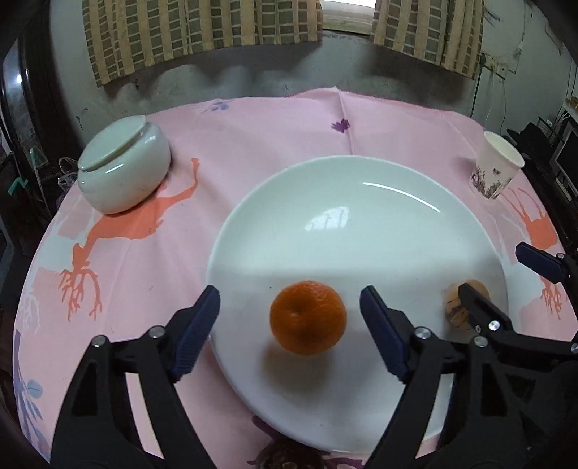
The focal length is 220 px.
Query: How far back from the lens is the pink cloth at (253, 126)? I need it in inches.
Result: 11.7 in
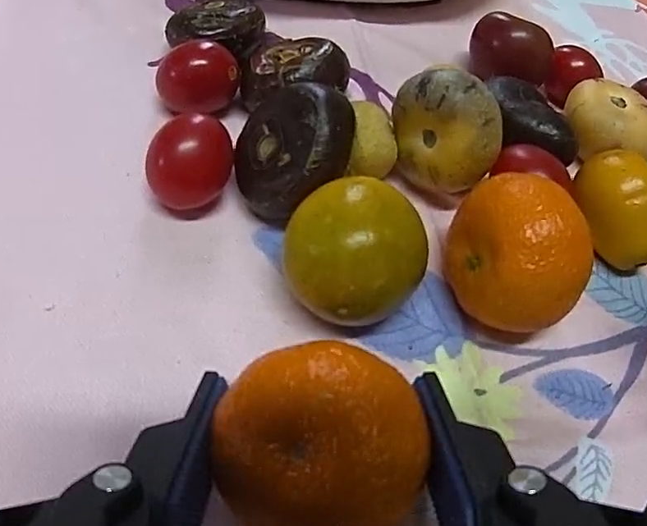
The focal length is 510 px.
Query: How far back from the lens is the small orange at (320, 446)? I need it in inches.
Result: 3.4 in
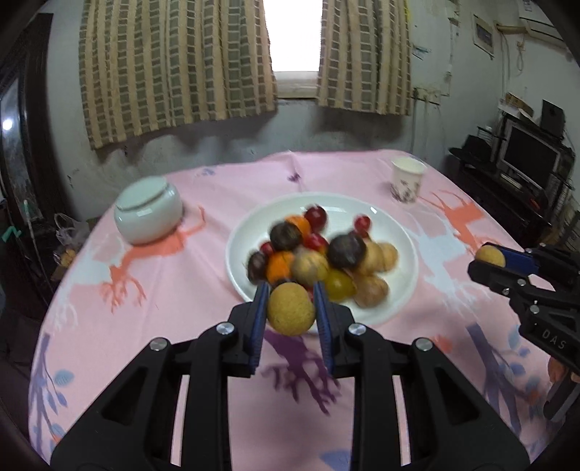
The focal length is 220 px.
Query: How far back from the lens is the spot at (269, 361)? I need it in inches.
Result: 7.7 in
